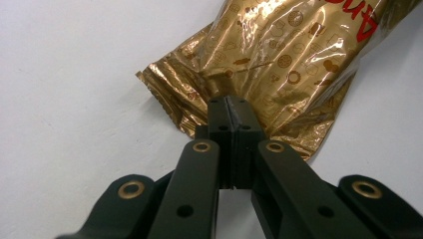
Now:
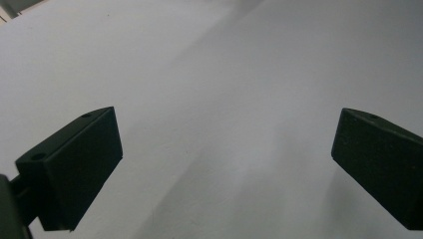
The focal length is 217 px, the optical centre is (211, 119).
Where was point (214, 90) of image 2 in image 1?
hidden
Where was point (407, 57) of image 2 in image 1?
[402, 36]
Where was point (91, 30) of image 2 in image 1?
out of view
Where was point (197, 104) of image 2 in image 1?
hidden
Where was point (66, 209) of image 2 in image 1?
on the gripper
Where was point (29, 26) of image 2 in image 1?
out of view
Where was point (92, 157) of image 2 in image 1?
on the gripper
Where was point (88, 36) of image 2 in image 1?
out of view
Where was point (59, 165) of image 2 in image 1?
on the gripper
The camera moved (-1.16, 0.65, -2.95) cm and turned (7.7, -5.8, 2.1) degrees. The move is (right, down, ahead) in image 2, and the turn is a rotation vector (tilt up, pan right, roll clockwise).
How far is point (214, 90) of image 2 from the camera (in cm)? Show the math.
Match in image 1: hidden, so can't triangulate
Depth ≈ 17.1 cm
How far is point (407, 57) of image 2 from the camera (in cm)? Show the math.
Match in image 1: (402, 36)
Lens distortion: small
With the camera's turn undone = (402, 36) rotated by (-7.7, 5.8, -2.1) degrees = (432, 54)
Parallax in x = 432 − 407 = 25 px
Pixels from centre = 432 − 211 = 221 px
Depth = (focal length × move right − pixels from centre × move ahead) ÷ parallax = (217 × (-1.16) − 221 × (-2.95)) ÷ 25 = (-251.72 − (-651.95)) ÷ 25 = 400.23 ÷ 25 = 16.0 cm
